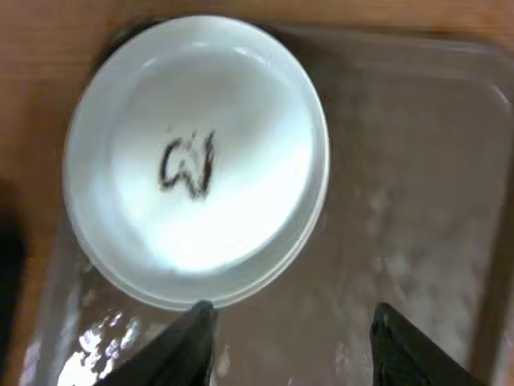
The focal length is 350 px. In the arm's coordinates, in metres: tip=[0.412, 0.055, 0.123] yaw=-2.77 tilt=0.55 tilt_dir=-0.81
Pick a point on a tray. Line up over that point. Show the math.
Tray: at (436, 102)
Spot straight below the gripper: (338, 262)
Offset right in the picture ≈ 0.060 m
Offset up in the picture ≈ 0.100 m
Picture right, in the arm's axes = (cos(yaw), sin(yaw)) = (cos(-2.77), sin(-2.77)) = (-0.932, -0.363)
Picture up, in the arm's axes = (-sin(yaw), cos(yaw)) = (0.363, -0.932)
Move = offset right × picture right + offset up × picture up = 0.060 × (-0.932, -0.363) + 0.100 × (0.363, -0.932) = (-0.020, -0.115) m
New position = tip + move = (0.412, 0.055) + (-0.020, -0.115) = (0.392, -0.060) m
Length of the move = √((-0.020)² + (-0.115)²) = 0.117 m
Lined up already (within 0.02 m)? 0.117 ≥ 0.02, so no
